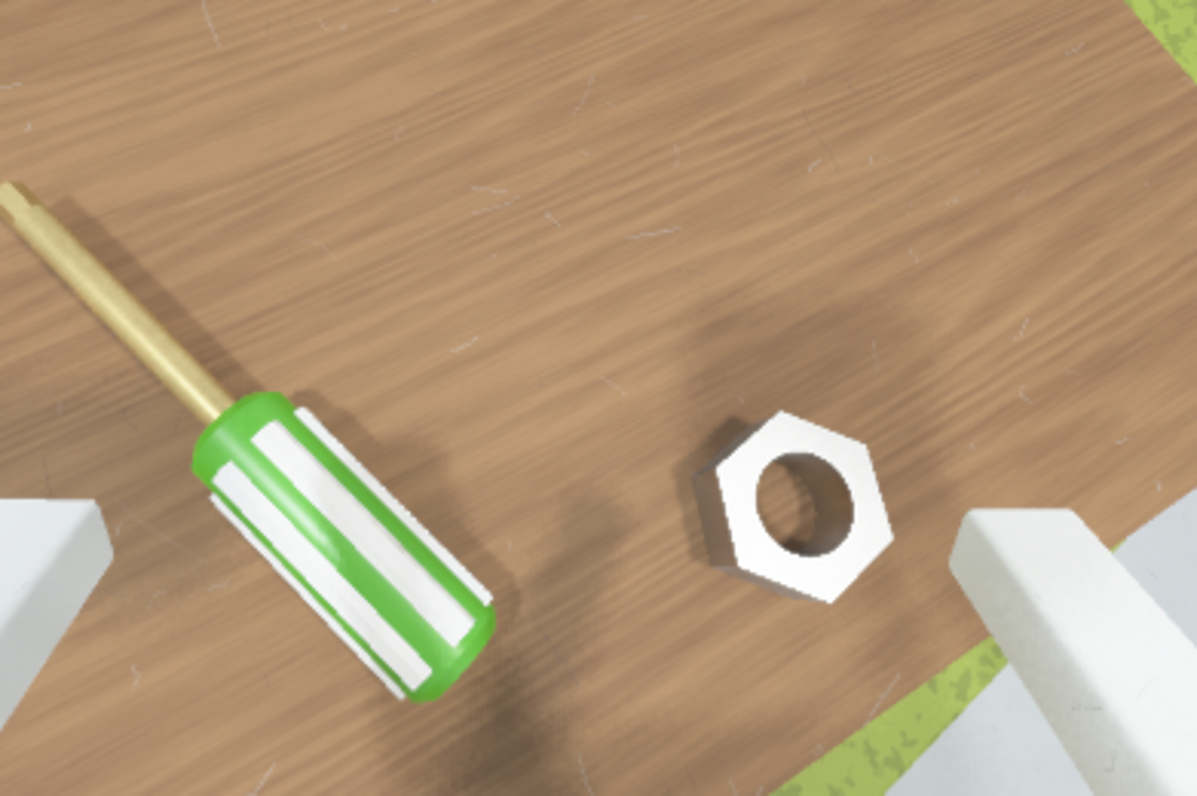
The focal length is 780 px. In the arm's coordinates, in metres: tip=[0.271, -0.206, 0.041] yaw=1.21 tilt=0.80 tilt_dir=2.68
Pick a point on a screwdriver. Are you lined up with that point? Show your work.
Screwdriver: pixel (295, 491)
Going straight down, the gripper lands at: (484, 546)
Offset right in the image ≈ -0.043 m
Offset up in the image ≈ 0.011 m
Image right, in the arm's axes = (cos(yaw), sin(yaw)) = (cos(1.21), sin(1.21)) = (0.353, 0.936)
Image up, in the arm's axes = (-sin(yaw), cos(yaw)) = (-0.936, 0.353)
Move = offset right · image right + offset up · image up = -0.043 · (0.353, 0.936) + 0.011 · (-0.936, 0.353) = (-0.025, -0.036) m
Target = tip + move = (0.271, -0.206) + (-0.025, -0.036) = (0.246, -0.242) m
Length of the move = √((-0.025)² + (-0.036)²) = 0.044 m
Lined up (within 0.02 m)? 0.044 ≥ 0.02, so no
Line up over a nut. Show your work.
Nut: pixel (831, 491)
Going straight down, the gripper lands at: (484, 546)
Offset right in the image ≈ 0.086 m
Offset up in the image ≈ 0.014 m
Image right, in the arm's axes = (cos(yaw), sin(yaw)) = (cos(1.21), sin(1.21)) = (0.353, 0.936)
Image up, in the arm's axes = (-sin(yaw), cos(yaw)) = (-0.936, 0.353)
Move = offset right · image right + offset up · image up = 0.086 · (0.353, 0.936) + 0.014 · (-0.936, 0.353) = (0.017, 0.085) m
Target = tip + move = (0.271, -0.206) + (0.017, 0.085) = (0.288, -0.121) m
Length of the move = √(0.017² + 0.085²) = 0.087 m
Lined up before the move (within 0.02 m)? 0.087 ≥ 0.02, so no
